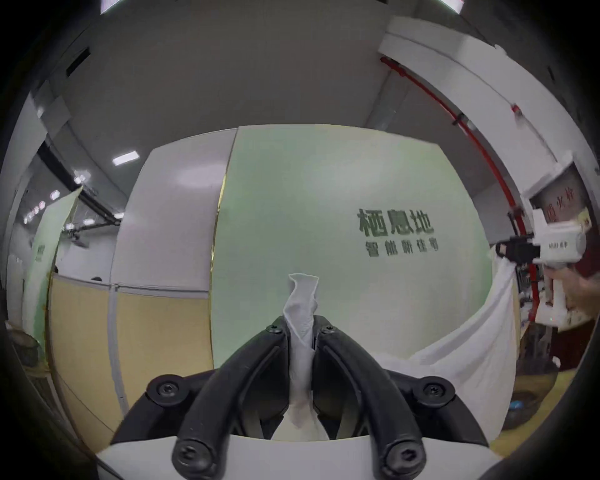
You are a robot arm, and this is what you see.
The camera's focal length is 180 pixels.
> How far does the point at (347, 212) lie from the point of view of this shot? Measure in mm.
518 mm.
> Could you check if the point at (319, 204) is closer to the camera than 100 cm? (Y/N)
Y.
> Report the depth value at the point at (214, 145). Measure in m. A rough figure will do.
0.62 m.
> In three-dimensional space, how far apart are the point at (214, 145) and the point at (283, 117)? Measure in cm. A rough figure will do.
395 cm.
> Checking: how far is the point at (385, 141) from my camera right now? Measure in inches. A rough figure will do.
28 in.
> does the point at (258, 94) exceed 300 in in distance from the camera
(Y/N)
N.
